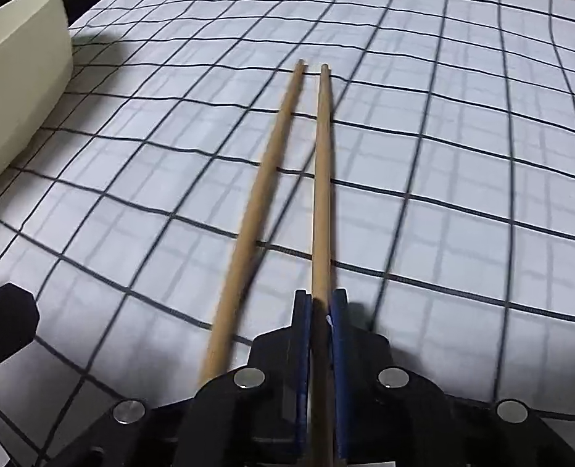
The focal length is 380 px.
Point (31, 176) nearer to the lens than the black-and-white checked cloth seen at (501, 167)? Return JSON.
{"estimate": false}
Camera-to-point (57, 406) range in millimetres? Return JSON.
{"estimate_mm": 117}
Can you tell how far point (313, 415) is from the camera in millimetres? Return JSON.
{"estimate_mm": 107}
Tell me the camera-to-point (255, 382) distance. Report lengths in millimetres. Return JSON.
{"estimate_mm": 76}
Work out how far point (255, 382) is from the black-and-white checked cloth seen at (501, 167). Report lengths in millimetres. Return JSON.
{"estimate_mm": 146}
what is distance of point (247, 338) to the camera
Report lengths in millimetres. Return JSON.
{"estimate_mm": 128}
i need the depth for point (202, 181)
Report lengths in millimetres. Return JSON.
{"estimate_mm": 174}
